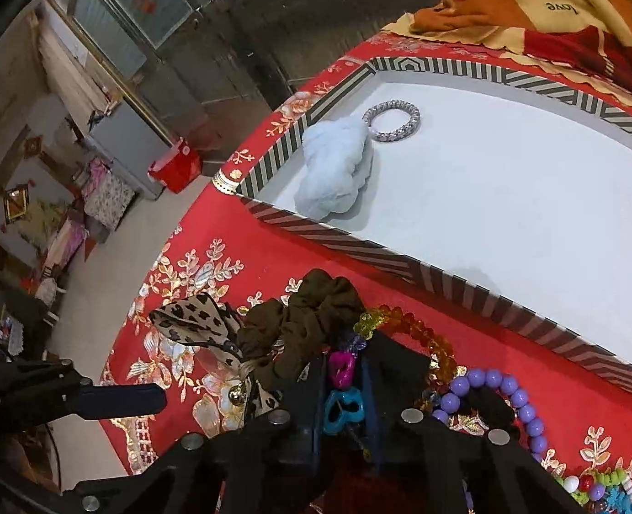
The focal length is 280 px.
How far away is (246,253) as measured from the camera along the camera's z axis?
222mm

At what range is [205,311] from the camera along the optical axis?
0.591ft

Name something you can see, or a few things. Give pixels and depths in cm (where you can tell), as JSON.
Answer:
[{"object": "striped-rim white tray", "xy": [335, 236], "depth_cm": 15.7}, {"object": "brown scrunchie", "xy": [307, 323], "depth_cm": 13.7}, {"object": "orange patterned blanket", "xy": [563, 7]}, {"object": "multicoloured bead bracelet", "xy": [604, 496]}, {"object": "leopard bow", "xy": [197, 326], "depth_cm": 16.6}, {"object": "purple bead bracelet", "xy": [509, 396]}]

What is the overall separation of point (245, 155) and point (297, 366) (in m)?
0.237

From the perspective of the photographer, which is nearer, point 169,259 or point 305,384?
point 305,384

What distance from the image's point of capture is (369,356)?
0.109m

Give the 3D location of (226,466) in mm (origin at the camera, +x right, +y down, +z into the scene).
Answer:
(-27, 57, 60)

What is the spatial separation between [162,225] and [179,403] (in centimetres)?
225.3

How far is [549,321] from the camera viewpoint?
79 mm

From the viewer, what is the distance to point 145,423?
0.184m

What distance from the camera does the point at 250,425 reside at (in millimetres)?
70

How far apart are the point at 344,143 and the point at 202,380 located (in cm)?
19.3

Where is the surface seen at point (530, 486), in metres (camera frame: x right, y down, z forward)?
(0.052, 0.054, 0.035)

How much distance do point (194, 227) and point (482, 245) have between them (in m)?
0.250

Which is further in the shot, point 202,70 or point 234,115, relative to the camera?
point 234,115

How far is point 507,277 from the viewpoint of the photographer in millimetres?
129

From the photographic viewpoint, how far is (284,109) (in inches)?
12.13

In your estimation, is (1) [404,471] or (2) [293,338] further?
(2) [293,338]
